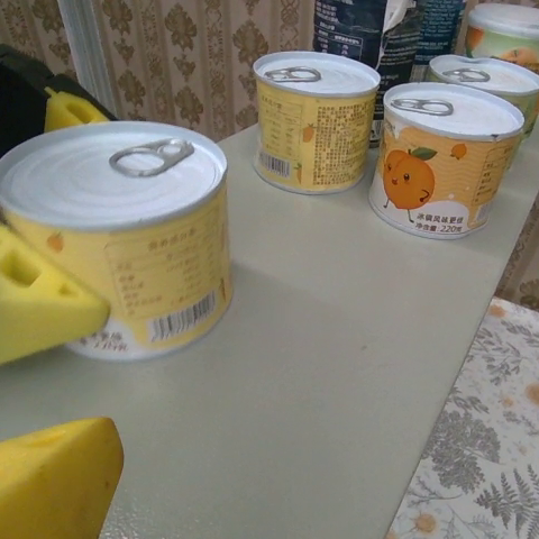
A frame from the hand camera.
Operator: Would the NumPy slice img[:, :img.shape[1] // 2] include the peach-labelled can at (x=450, y=135)?
Robot: no
Operator: Is a small rightward camera yaw a good way to centre the peach-labelled can at (x=450, y=135)?
Robot: yes
